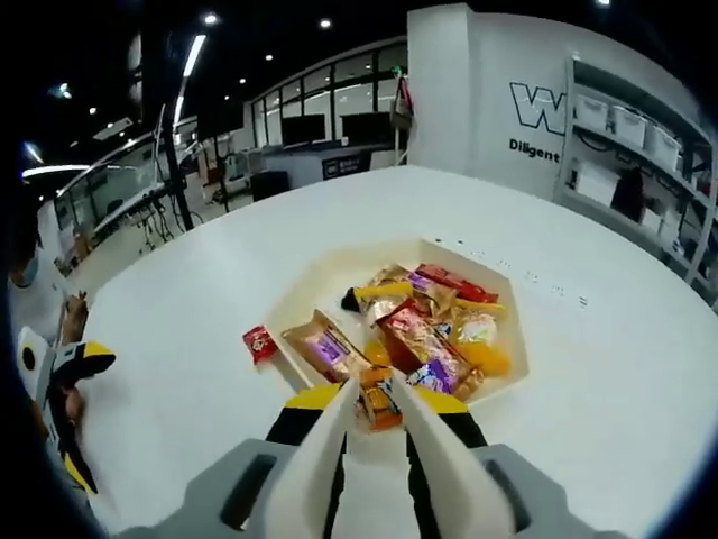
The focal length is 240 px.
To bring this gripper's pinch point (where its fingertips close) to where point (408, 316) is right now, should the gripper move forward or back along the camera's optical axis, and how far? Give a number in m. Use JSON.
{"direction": "forward", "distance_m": 0.042}

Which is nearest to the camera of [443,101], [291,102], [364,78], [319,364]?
[319,364]

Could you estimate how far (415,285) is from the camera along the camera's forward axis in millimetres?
212

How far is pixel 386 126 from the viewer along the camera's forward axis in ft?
7.938

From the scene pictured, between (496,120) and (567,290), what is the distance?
7.769 ft

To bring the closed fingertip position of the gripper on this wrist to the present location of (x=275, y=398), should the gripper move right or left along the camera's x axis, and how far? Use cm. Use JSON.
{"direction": "left", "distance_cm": 8.4}

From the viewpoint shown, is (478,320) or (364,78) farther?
(364,78)

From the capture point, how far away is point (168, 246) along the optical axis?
15.24 inches

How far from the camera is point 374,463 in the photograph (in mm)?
117

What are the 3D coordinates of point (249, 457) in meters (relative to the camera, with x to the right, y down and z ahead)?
(-0.034, 0.049, 0.046)

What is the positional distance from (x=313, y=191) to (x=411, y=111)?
82.34 inches

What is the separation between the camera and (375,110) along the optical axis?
2911 millimetres

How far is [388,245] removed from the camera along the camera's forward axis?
0.270m

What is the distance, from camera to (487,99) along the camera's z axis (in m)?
1.627

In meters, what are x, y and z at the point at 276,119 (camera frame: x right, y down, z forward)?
(-2.129, -3.606, 4.065)

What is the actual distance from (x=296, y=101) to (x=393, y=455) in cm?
536.3

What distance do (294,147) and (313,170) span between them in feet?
2.254

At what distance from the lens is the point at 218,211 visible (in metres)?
2.858

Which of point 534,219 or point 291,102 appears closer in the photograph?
point 534,219

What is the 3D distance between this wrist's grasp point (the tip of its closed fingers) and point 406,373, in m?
0.034

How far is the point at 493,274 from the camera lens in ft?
0.718

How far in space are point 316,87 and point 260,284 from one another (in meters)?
4.724

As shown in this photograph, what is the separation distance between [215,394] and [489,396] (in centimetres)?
20.5

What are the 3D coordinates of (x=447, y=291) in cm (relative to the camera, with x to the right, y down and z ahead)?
(6.9, 0.9, 21.2)

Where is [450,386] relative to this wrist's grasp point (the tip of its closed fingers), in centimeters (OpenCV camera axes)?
(3.9, 1.3, 1.0)

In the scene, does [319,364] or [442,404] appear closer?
[442,404]

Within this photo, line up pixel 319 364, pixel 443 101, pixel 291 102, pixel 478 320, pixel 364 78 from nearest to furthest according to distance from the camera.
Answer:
pixel 319 364 < pixel 478 320 < pixel 443 101 < pixel 364 78 < pixel 291 102
